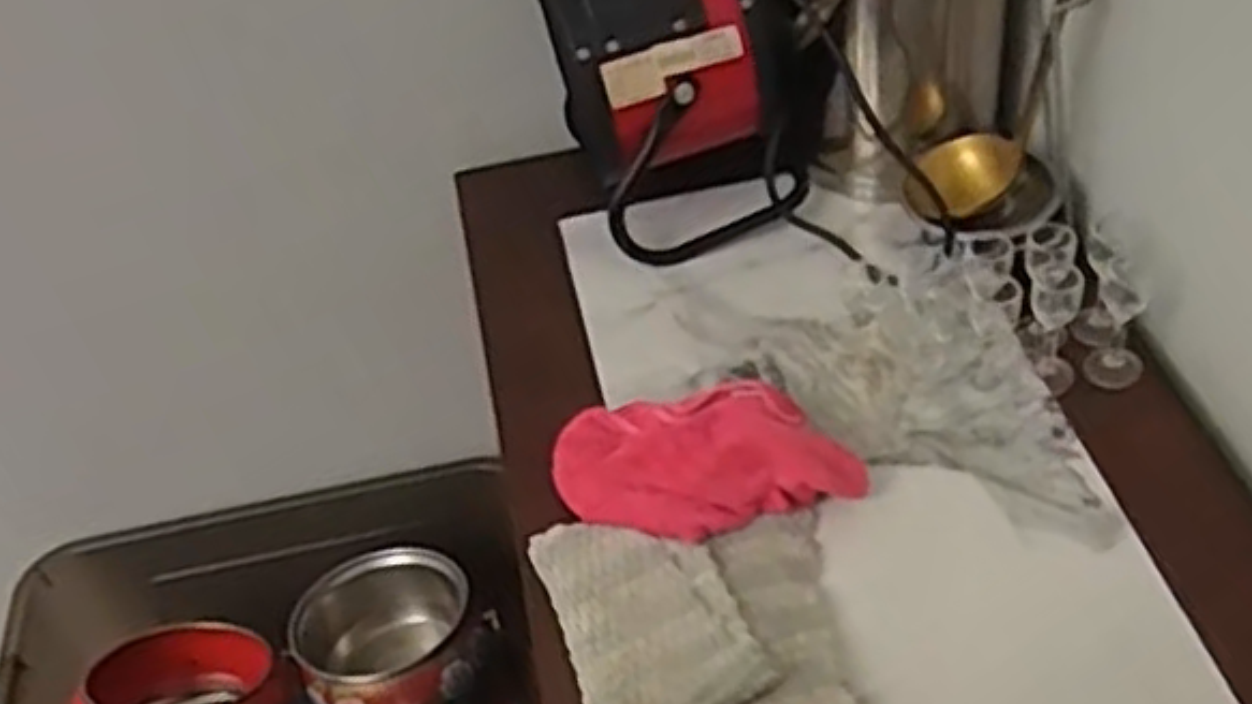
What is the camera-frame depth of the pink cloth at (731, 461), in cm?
77.3
